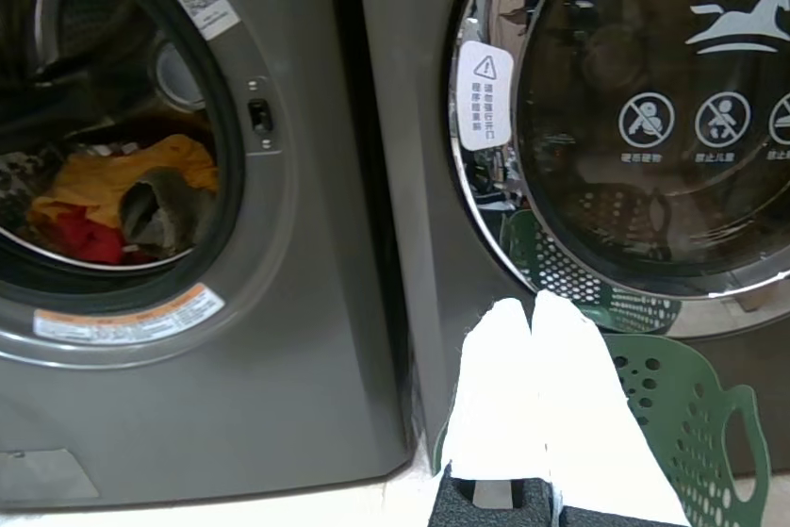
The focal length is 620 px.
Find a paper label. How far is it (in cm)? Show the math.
Location: (106, 331)
Edges: (37, 335), (224, 304)
Size in the image = sqrt((224 - 37)^2 + (335 - 304)^2) = 190 px
Actual size: about 23.7 cm
Distance from the camera = focal length * actual size / size in the image = 620 * 23.7 / 190 = 77.3 cm
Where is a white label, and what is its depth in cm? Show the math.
Location: (487, 62)
Edges: (482, 149), (485, 45)
Size in the image = sqrt((485 - 482)^2 + (149 - 45)^2) = 104 px
Actual size: about 9.3 cm
Distance from the camera = focal length * actual size / size in the image = 620 * 9.3 / 104 = 55.4 cm
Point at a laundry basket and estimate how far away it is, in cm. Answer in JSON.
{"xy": [625, 312], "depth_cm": 72.0}
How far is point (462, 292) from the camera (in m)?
0.727
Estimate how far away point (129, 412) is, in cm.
82.0
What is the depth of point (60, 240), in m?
0.970
